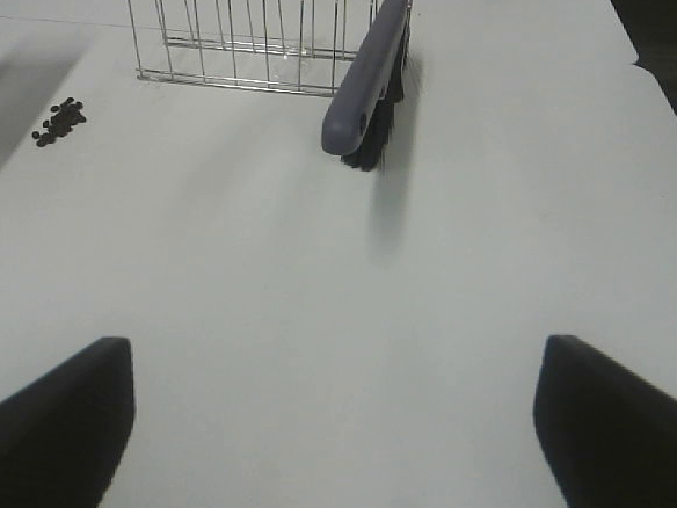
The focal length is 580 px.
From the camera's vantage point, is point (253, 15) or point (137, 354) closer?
point (137, 354)

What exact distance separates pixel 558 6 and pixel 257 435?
28.05 inches

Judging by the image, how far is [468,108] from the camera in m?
0.633

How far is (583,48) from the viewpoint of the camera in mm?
724

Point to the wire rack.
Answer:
(242, 37)

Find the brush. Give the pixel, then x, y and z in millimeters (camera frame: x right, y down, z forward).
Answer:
(364, 78), at (20, -133, 432)

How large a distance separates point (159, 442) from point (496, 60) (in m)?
0.568

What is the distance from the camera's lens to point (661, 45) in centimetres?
252.1

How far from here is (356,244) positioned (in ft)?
1.622

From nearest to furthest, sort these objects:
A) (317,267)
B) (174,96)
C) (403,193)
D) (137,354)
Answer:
(137,354), (317,267), (403,193), (174,96)

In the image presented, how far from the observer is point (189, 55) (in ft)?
2.256

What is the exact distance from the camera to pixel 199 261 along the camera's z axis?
0.477m

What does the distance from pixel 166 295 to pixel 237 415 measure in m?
0.118

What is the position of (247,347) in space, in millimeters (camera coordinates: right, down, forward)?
(-66, 68, 426)

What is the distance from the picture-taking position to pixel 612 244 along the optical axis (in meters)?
0.504

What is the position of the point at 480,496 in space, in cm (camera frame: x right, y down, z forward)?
(8.6, 14.7, 36.4)

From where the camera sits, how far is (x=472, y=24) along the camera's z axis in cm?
75.7

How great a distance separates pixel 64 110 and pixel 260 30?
0.867 ft

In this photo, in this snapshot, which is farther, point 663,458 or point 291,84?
point 291,84
